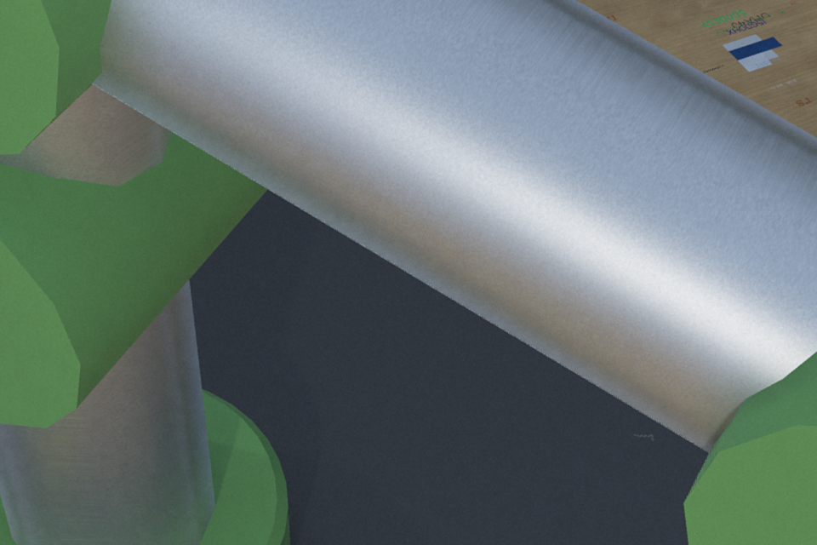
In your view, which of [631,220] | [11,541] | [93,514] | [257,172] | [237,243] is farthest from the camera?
[237,243]

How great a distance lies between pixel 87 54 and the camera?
0.364 metres

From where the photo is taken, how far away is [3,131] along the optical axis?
380mm

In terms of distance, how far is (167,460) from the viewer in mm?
541

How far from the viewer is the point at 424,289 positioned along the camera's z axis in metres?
0.725

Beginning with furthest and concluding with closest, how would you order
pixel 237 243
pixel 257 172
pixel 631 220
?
pixel 237 243
pixel 257 172
pixel 631 220

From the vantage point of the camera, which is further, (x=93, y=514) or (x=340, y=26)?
(x=93, y=514)

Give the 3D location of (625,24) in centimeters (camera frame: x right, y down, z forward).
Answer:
(25.9, -29.6, 193.3)

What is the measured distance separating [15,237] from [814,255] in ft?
0.658

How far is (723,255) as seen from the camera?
341 millimetres

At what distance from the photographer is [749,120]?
0.356m

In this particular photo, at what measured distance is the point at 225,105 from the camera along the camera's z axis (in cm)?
36.3

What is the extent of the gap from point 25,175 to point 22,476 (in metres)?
0.147

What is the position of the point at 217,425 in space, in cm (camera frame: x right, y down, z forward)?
(-7.4, 5.9, 62.6)

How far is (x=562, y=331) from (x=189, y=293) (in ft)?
0.611

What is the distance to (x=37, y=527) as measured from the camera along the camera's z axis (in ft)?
1.822

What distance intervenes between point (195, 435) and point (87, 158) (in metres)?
0.153

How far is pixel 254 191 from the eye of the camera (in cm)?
50.0

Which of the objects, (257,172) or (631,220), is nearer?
(631,220)

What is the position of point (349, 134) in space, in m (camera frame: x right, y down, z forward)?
(-0.013, -0.030, 0.354)

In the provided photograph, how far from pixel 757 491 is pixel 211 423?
324 millimetres

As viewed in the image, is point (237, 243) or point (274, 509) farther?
point (237, 243)

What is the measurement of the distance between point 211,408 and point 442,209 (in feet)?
0.978
